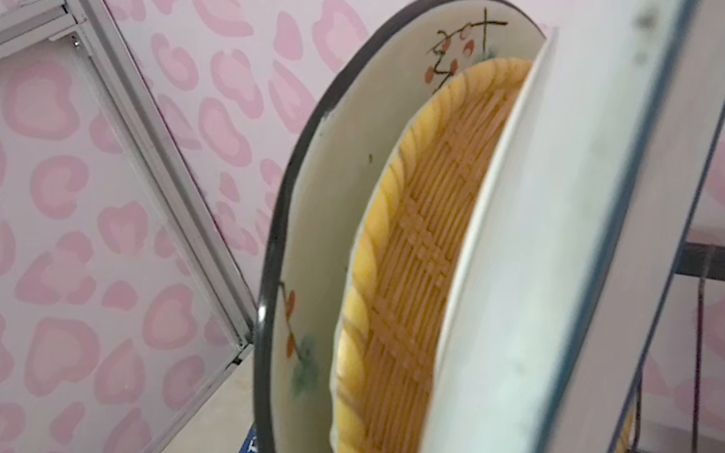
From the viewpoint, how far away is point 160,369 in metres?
0.737

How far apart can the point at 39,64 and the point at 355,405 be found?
0.568 m

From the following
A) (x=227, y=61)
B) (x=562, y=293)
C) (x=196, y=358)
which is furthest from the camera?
(x=196, y=358)

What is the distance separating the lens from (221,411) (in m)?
0.672

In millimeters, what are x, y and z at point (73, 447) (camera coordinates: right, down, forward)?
(-293, 208, 676)

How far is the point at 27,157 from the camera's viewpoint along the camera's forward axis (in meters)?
0.602

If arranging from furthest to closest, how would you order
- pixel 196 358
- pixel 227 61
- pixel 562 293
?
1. pixel 196 358
2. pixel 227 61
3. pixel 562 293

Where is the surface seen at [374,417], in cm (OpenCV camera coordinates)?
(0.4, 4.4, 16.0)

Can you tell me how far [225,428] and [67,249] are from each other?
0.231m

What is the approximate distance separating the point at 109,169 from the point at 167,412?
27.4 cm

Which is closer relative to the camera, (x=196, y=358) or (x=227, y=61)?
(x=227, y=61)

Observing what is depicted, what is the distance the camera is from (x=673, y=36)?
0.202 feet

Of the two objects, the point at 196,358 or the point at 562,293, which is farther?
the point at 196,358

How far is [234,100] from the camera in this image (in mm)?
566

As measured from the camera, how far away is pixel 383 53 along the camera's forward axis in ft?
0.531

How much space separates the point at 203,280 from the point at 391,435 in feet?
2.044

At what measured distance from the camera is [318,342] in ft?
0.517

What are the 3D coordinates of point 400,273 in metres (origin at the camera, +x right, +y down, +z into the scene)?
(0.010, 0.011, 0.165)

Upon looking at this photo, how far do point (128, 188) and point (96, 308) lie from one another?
0.393ft

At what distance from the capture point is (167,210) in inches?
27.88

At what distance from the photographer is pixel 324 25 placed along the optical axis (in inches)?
17.60

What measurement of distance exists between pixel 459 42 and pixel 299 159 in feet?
0.255
